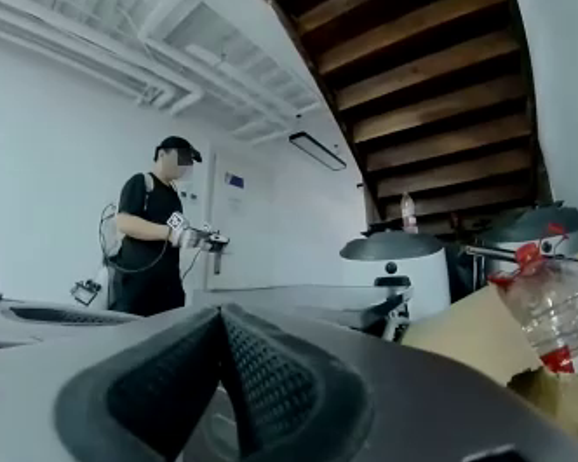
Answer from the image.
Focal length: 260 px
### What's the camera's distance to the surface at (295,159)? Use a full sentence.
From the lens, the surface at (295,159) is about 3.5 metres away.

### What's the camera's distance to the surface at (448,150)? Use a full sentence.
From the lens, the surface at (448,150) is about 1.7 metres away.

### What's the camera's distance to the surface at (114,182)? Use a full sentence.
From the lens, the surface at (114,182) is about 1.6 metres away.

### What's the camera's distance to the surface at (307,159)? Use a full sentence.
From the lens, the surface at (307,159) is about 3.8 metres away.

